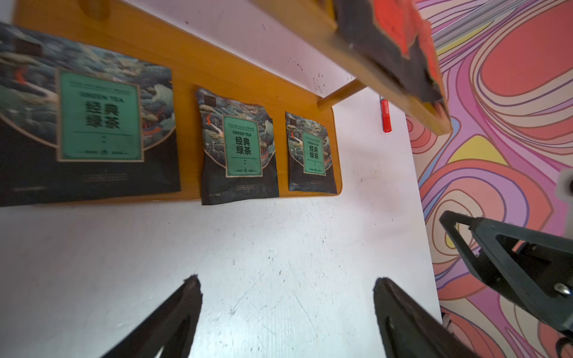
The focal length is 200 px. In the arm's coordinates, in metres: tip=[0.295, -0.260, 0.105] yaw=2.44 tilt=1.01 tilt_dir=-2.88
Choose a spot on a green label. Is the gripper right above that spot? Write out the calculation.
Green label: at (100, 122)
Where the gripper would land: (211, 270)
Error right in the picture ≈ -0.084 m
Error up in the picture ≈ 0.084 m
Picture right, in the arm's axes = (cos(yaw), sin(yaw)) = (cos(2.44), sin(2.44)) = (-0.764, 0.645)
Picture up, in the arm's axes = (-sin(yaw), cos(yaw)) = (-0.645, -0.764)
Move = error right × picture right + error up × picture up = -0.084 × (-0.764, 0.645) + 0.084 × (-0.645, -0.764) = (0.010, -0.118) m
Target = tip + move = (0.295, -0.260) + (0.010, -0.118) = (0.305, -0.378) m
Distance to move = √(0.010² + (-0.118)²) = 0.118 m
Lined up (within 0.02 m)? 0.118 ≥ 0.02, so no
